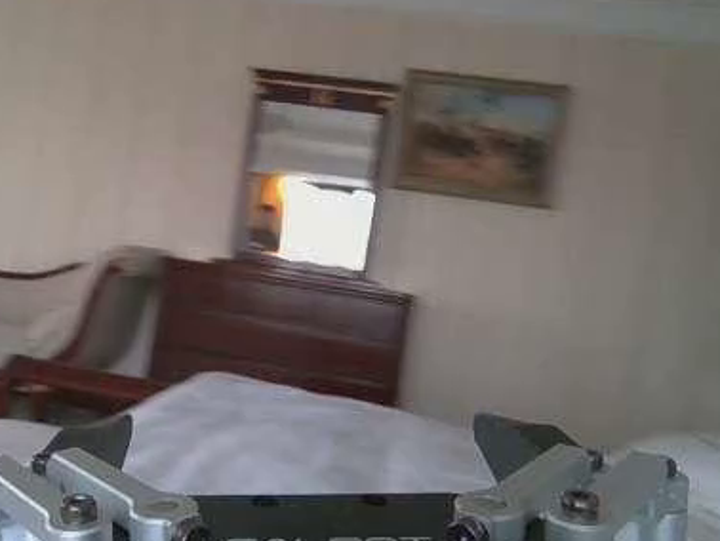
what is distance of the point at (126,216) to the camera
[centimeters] 365.4
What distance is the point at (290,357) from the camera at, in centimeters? 321.7
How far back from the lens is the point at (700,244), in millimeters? 3614
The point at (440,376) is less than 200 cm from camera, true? nope
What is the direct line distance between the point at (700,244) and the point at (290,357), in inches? 76.2
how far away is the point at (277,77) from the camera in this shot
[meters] 3.576
